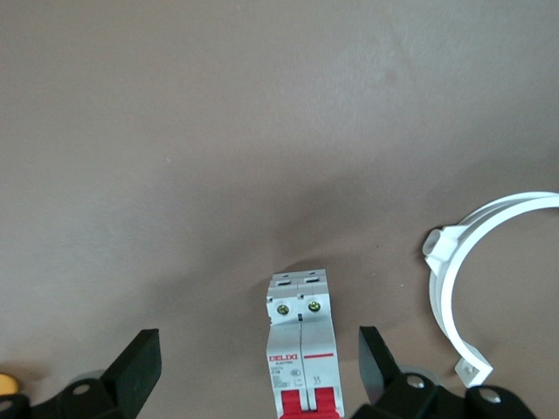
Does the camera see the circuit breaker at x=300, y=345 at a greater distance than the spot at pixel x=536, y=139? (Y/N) N
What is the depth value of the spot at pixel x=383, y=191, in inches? roughly 8.5 in
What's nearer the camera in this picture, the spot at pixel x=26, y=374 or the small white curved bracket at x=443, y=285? the small white curved bracket at x=443, y=285
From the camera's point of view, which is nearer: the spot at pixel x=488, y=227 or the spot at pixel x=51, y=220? the spot at pixel x=488, y=227
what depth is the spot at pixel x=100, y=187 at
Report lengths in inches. roughly 9.1 in
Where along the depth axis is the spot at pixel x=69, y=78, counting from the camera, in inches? roughly 8.5 in
